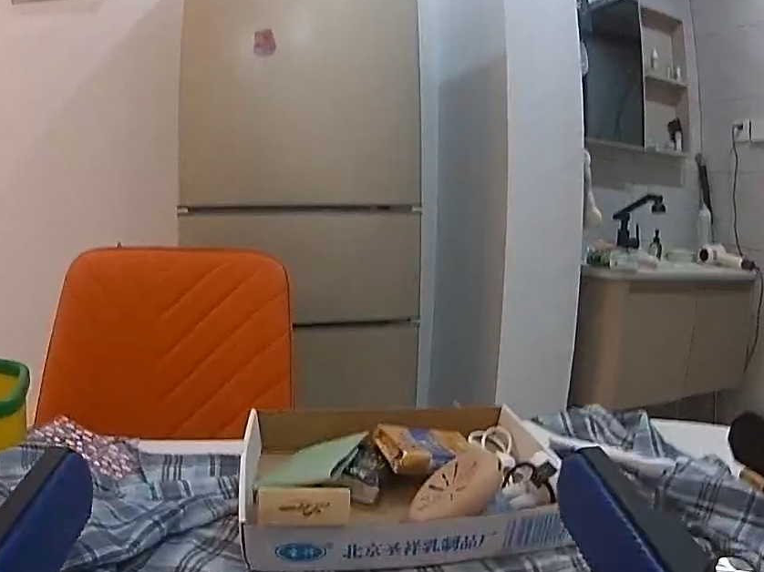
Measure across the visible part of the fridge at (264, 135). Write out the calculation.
True size ≈ 52.0 cm
Opposite edges: (178, 135), (420, 137)
Apparent size = √((420 - 178)² + (137 - 135)²) = 242 px
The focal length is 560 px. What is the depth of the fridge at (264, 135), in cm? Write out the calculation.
Distance = focal length · true size / apparent size = 560 · 52.0 / 242 = 120.3 cm
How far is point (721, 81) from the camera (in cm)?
177.1
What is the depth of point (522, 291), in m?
1.375
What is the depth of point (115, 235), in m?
1.587
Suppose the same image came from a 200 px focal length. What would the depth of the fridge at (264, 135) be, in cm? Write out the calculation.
Distance = focal length · true size / apparent size = 200 · 52.0 / 242 = 43.0 cm
